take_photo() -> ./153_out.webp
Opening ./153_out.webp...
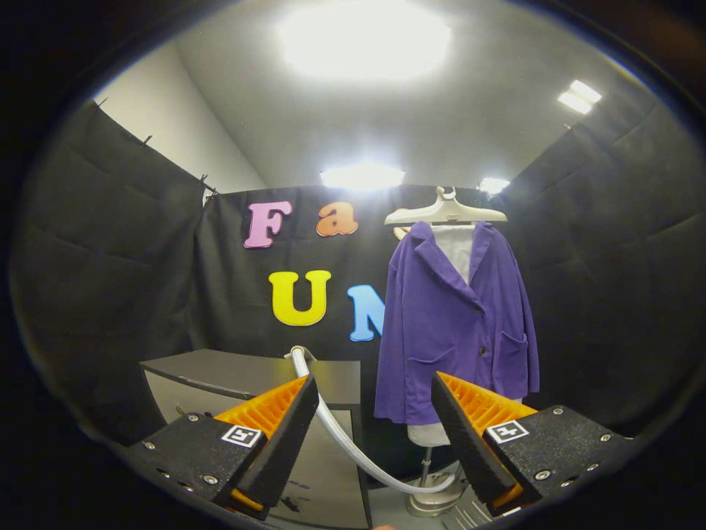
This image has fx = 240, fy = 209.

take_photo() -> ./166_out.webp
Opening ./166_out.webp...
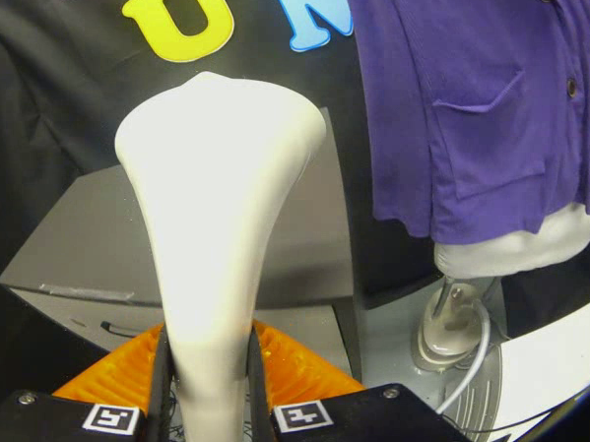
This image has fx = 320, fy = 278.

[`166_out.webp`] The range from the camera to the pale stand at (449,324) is 91.9 cm.
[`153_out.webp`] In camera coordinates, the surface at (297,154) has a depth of 280.4 cm.
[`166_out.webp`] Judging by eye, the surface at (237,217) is 12.1 cm from the camera.
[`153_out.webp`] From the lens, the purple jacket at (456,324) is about 53.1 cm away.
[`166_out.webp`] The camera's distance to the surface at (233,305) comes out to 12.1 cm.
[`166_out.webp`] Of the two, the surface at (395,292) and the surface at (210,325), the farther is the surface at (395,292).
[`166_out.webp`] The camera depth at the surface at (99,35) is 67.8 cm.
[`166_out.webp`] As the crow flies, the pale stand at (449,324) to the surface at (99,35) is 150.3 cm.
